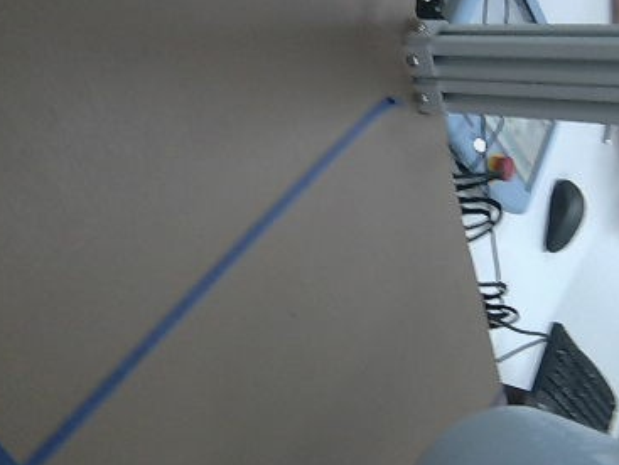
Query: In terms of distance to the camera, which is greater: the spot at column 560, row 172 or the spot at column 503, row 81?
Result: the spot at column 560, row 172
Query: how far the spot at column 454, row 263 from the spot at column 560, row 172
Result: 19.9 inches
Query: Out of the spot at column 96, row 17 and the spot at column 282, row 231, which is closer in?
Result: the spot at column 96, row 17
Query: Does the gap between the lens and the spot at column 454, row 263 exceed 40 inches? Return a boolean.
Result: false
